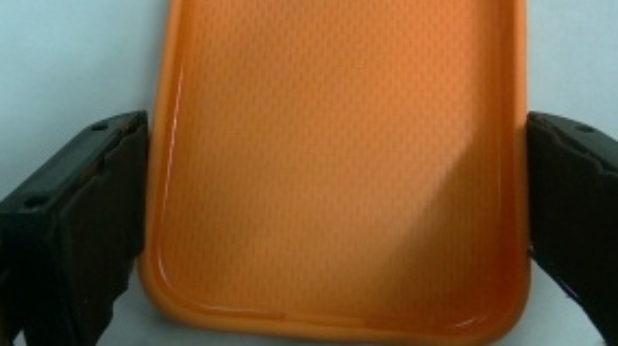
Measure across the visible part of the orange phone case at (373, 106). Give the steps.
Physical span ≈ 7.1 cm
Edge pixels: (157, 106), (523, 106)
Apparent span = 523 - 157 = 366 px
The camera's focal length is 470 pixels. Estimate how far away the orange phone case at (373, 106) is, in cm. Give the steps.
Distance from the camera = focal length * physical span / apparent span = 470 * 7.1 / 366 = 9.1 cm
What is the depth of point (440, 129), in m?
0.095
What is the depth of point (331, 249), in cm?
9.0
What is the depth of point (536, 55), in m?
0.115
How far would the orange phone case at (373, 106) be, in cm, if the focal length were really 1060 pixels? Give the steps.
Distance from the camera = focal length * physical span / apparent span = 1060 * 7.1 / 366 = 20.6 cm
